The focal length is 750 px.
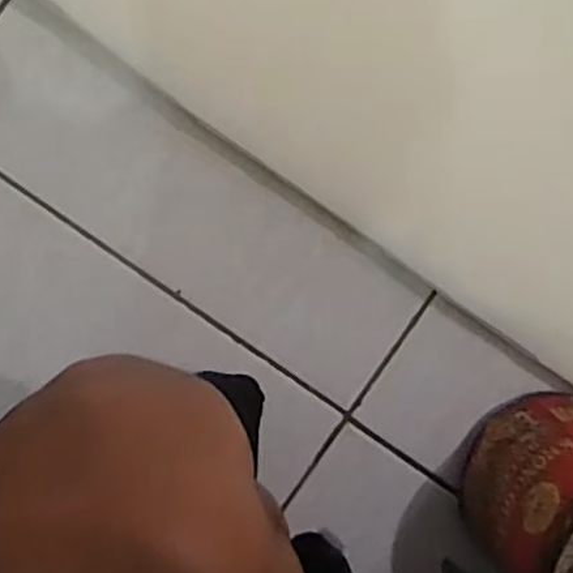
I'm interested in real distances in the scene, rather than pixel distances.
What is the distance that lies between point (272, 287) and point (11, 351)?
0.662ft

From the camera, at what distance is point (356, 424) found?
623 mm

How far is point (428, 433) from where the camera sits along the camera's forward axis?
0.634 metres

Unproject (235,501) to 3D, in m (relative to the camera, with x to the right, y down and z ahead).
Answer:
(-0.016, 0.066, 0.242)

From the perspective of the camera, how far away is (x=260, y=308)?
60.0cm

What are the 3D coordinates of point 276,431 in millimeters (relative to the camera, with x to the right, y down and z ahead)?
(-8, 113, 610)

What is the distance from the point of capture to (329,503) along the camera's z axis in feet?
2.063

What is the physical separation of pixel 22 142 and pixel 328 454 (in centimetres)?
34.2

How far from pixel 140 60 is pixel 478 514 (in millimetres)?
425

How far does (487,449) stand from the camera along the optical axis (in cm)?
60.6

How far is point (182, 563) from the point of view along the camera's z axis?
0.725 ft

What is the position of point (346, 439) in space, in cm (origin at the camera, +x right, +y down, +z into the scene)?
(4.9, 12.1, 62.3)

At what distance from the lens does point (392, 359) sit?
24.53 inches

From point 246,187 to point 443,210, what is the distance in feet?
0.510

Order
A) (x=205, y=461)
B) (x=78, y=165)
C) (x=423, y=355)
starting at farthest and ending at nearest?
(x=423, y=355)
(x=78, y=165)
(x=205, y=461)

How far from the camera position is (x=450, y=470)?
2.081ft

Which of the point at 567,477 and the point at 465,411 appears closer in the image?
the point at 567,477

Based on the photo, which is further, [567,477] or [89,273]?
[89,273]

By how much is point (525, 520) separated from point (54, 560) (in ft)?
1.273

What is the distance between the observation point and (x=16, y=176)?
56.9 centimetres

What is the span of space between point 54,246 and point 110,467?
1.224ft

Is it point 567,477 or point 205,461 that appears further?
point 567,477

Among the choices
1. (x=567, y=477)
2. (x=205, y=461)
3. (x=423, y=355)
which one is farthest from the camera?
(x=423, y=355)
